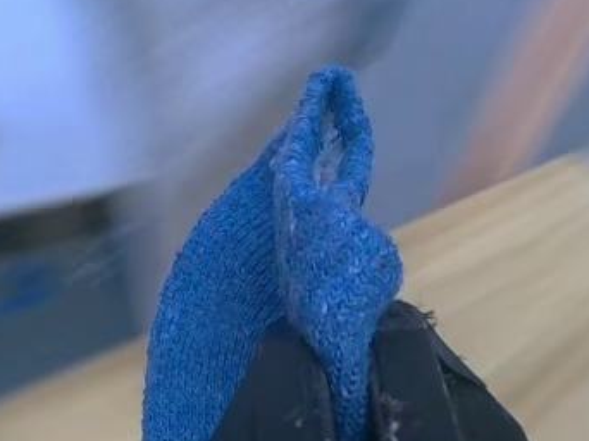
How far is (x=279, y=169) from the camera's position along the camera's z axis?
102mm

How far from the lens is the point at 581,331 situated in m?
0.36

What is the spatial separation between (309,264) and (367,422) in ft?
0.06

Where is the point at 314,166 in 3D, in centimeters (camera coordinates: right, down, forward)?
(0.3, -0.8, 10.7)

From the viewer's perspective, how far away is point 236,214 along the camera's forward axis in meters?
0.11

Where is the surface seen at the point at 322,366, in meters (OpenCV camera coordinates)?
(0.003, 0.016, 0.073)

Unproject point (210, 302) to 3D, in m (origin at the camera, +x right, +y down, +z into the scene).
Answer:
(-0.013, 0.013, 0.108)

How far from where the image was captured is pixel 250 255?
4.35 inches

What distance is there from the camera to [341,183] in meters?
0.10

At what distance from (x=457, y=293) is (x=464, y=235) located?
5.1 centimetres

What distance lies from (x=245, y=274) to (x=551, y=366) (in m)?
0.27

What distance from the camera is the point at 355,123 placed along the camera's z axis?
11.6 centimetres

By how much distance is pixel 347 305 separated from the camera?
7.4 centimetres

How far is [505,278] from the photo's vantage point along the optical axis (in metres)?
0.37

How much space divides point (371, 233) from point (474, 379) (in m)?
0.02

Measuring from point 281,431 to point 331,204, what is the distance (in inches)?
1.17

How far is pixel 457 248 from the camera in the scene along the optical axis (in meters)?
0.37
